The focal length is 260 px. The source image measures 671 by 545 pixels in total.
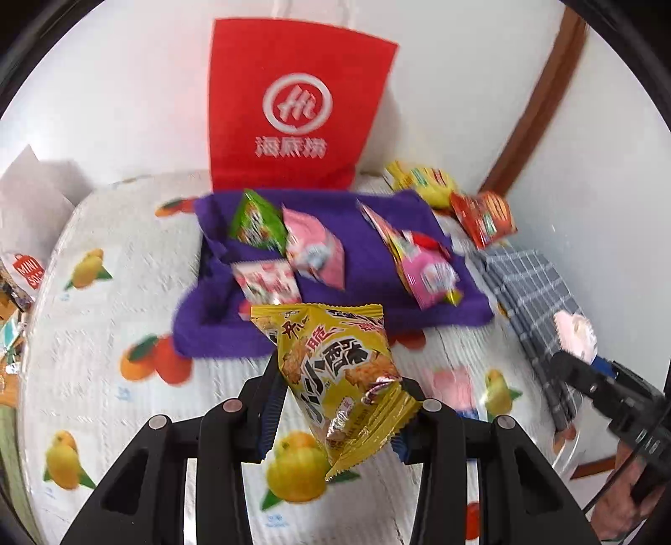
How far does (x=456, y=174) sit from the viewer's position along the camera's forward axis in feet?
1.869

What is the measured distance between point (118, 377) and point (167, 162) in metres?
0.379

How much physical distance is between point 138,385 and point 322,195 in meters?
0.324

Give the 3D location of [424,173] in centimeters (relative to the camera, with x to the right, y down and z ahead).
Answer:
(18.3, -23.2, 44.5)

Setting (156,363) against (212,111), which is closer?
(156,363)

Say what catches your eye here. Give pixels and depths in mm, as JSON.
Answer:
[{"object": "purple towel", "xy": [369, 260], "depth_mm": 329}, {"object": "yellow snack packet", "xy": [340, 373], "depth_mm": 79}, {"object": "red paper bag", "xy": [294, 109], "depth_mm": 261}]

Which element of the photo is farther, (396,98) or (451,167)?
(451,167)

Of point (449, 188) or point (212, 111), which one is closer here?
point (212, 111)

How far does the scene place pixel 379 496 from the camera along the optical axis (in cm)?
16.8

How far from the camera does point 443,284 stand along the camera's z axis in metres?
0.261

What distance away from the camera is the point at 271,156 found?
31.3cm

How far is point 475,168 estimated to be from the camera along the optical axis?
56.1 centimetres

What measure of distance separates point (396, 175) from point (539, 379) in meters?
0.434

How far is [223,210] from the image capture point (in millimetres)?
305

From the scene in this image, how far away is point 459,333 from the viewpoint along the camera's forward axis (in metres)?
0.294

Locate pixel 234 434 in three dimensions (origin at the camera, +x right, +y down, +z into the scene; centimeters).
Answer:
(-2.9, 4.3, 6.5)

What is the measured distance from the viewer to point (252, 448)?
0.201 feet

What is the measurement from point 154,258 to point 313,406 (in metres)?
0.287
